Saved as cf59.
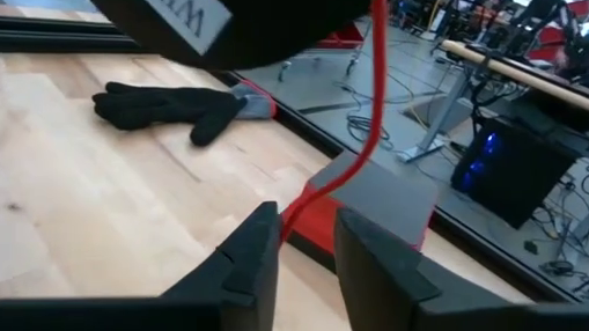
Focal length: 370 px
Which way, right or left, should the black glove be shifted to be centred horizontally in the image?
right

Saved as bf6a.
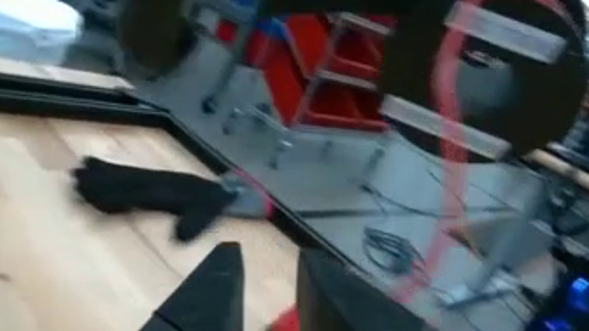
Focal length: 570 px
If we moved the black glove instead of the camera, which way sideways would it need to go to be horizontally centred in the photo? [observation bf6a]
right

